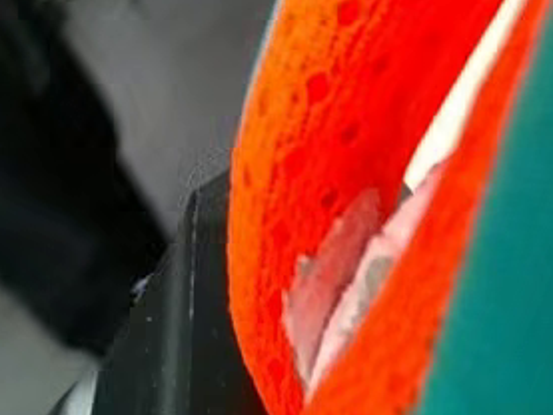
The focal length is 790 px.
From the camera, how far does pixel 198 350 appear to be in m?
0.06

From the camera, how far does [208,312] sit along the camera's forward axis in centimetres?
6.3

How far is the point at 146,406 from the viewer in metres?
0.06

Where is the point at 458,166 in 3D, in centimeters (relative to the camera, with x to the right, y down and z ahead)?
(1.2, -0.3, 5.3)

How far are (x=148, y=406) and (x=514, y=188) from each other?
0.108ft

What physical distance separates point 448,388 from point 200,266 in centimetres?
2.2

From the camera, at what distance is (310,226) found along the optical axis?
6.5 centimetres

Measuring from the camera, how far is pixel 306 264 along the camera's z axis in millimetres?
65

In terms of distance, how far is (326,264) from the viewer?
0.07 meters

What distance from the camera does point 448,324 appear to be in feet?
0.17

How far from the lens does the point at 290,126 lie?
0.206 ft

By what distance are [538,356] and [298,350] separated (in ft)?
0.06

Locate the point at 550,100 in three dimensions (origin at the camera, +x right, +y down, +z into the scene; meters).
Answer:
(0.017, -0.007, 0.050)

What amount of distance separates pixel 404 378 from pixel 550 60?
0.074 feet

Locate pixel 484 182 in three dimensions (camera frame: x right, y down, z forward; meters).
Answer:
(0.013, -0.002, 0.051)

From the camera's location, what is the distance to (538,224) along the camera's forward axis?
0.05 metres
